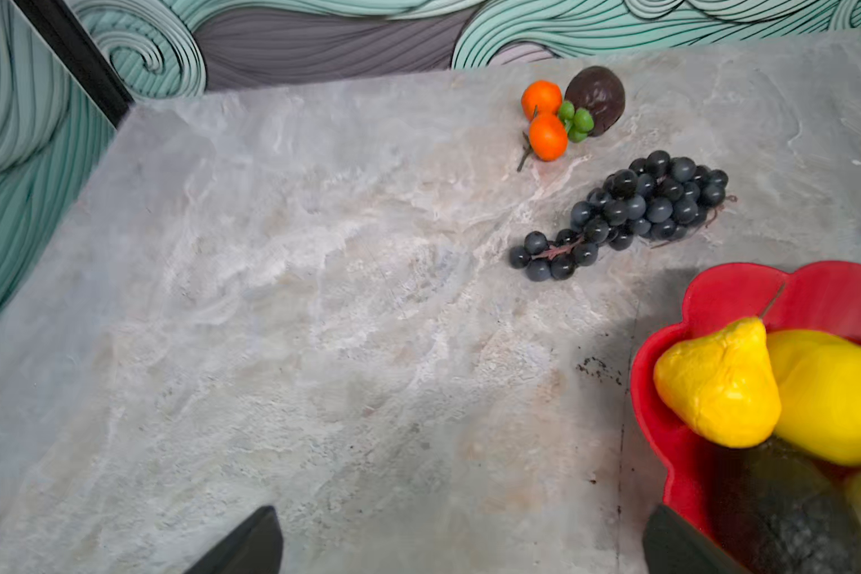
Which is farther from the tips of the gripper's fingers, the yellow pear near (x=715, y=383) or the dark round fruit near (x=535, y=243)? -> The dark round fruit
Hey, the gripper's getting a bit close to the green fruit near (x=584, y=120) — which way should it scoot sideways to back off? -> Left
Is the yellow pear near (x=715, y=383) at a larger or smaller distance from the camera than the green fruit near (x=584, y=120)? Say farther or closer. -> Closer
To reach the dark round fruit near (x=535, y=243) in this image, which way should the green fruit near (x=584, y=120) go vertically? -> Down
